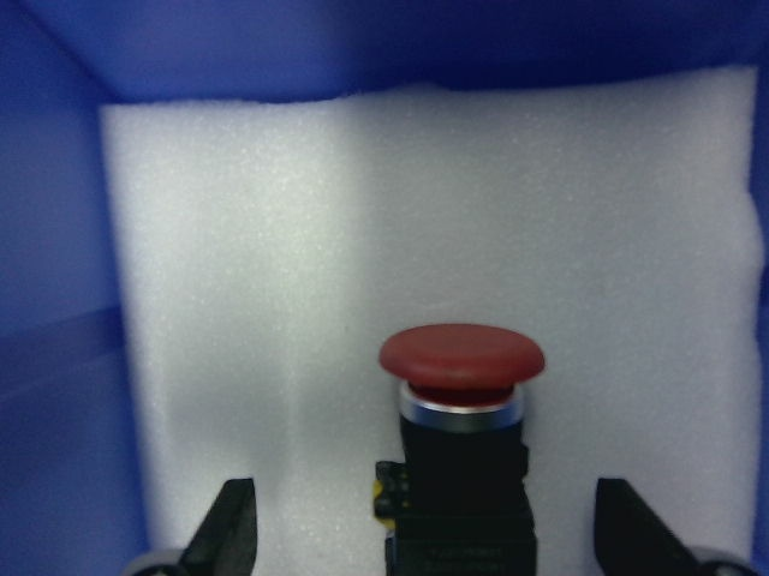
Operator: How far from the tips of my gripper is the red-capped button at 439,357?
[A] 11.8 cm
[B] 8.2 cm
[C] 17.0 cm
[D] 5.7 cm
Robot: D
